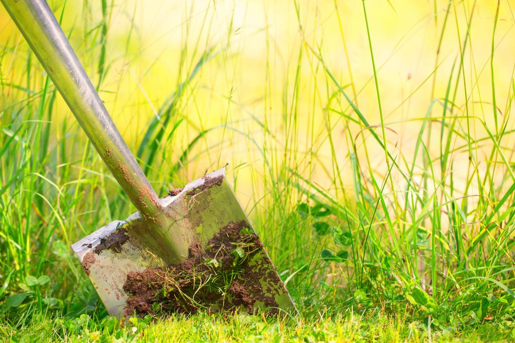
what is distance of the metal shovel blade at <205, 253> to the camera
0.719 metres
